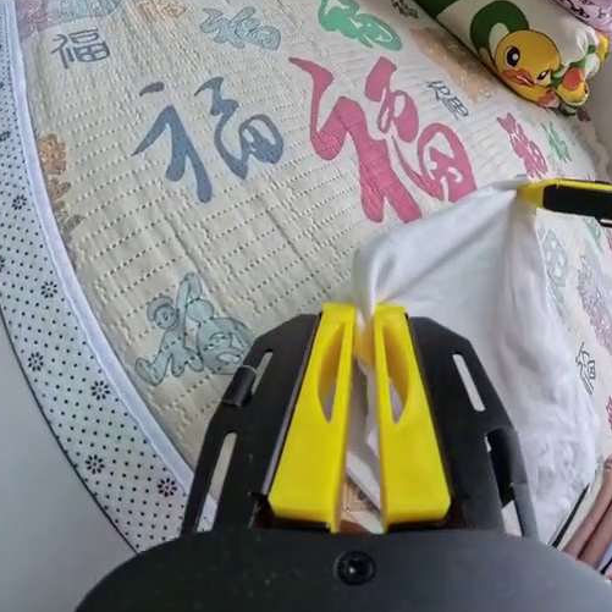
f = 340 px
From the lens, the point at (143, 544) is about 16 cm away.
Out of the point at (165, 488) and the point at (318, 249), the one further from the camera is the point at (318, 249).
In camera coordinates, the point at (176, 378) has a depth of 20 cm.
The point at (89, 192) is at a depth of 21 cm.
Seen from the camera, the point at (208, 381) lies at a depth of 21 cm.
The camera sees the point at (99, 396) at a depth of 18 cm.
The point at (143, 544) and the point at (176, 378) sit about 10 cm from each other.
